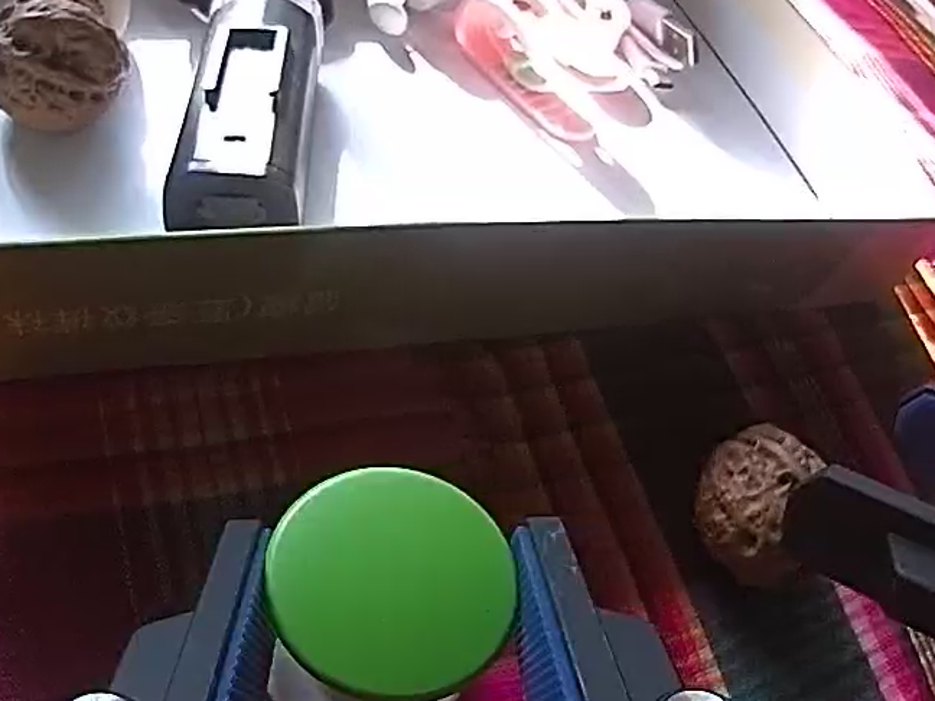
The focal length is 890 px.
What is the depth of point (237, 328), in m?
0.150
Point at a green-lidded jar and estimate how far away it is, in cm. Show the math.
Pixel: (387, 576)
Opposite edges: (269, 614), (516, 599)
Size in the image = √((516 - 269)² + (614 - 599)²) = 247 px
Actual size ≈ 3.0 cm
Depth = focal length · actual size / size in the image = 890 · 3.0 / 247 = 10.8 cm
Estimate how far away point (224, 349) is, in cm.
15.4
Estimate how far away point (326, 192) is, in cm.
19.1
